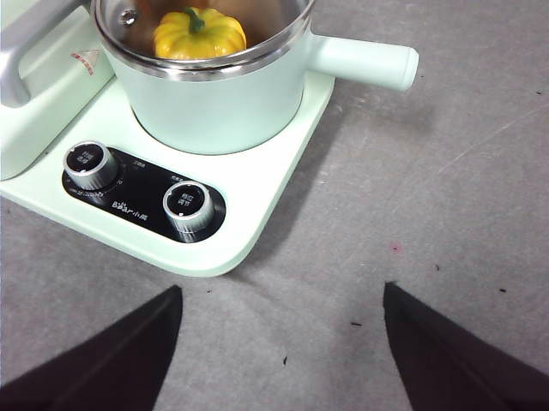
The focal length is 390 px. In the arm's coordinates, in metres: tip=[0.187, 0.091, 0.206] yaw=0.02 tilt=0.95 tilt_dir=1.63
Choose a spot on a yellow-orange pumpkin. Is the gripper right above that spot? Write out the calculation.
Yellow-orange pumpkin: at (200, 33)
Going straight down, the gripper lands at: (294, 388)
Gap right in the picture: about -0.071 m
Gap up in the picture: about 0.245 m
Picture right, in the arm's axes = (cos(yaw), sin(yaw)) = (cos(0.02), sin(0.02)) = (1.000, 0.020)
Picture up, in the arm's axes = (-sin(yaw), cos(yaw)) = (-0.020, 1.000)
Move = gap right * picture right + gap up * picture up = -0.071 * (1.000, 0.020) + 0.245 * (-0.020, 1.000) = (-0.076, 0.244) m
New position = tip + move = (0.187, 0.091) + (-0.076, 0.244) = (0.111, 0.335) m
Distance to move = sqrt((-0.076)^2 + 0.244^2) = 0.256 m
Lined up (within 0.02 m)? 0.256 >= 0.02, so no
